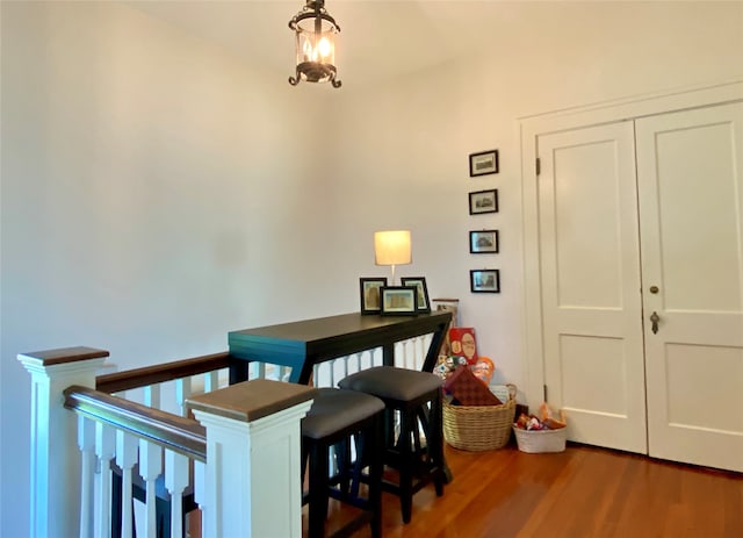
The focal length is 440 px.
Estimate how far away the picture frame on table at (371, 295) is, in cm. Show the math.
Edges: (373, 277), (373, 314)
True size: about 21.1 cm
Size in pixels = 314 - 277 = 37 px
Distance from the camera = focal length * true size / size in pixels = 440 * 21.1 / 37 = 250.9 cm
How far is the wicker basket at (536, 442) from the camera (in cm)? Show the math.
Edges: (515, 439), (566, 440)
True size: about 34.0 cm
Size in pixels = sqrt((566 - 515)^2 + (440 - 439)^2) = 51 px
Distance from the camera = focal length * true size / size in pixels = 440 * 34.0 / 51 = 293.3 cm
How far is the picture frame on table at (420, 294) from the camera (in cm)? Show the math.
Edges: (413, 276), (419, 312)
True size: about 20.6 cm
Size in pixels = sqrt((419 - 413)^2 + (312 - 276)^2) = 36 px
Distance from the camera = focal length * true size / size in pixels = 440 * 20.6 / 36 = 251.8 cm
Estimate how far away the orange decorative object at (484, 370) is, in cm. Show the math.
Edges: (472, 366), (491, 379)
True size: about 17.6 cm
Size in pixels = sqrt((491 - 472)^2 + (379 - 366)^2) = 23 px
Distance from the camera = focal length * true size / size in pixels = 440 * 17.6 / 23 = 336.7 cm
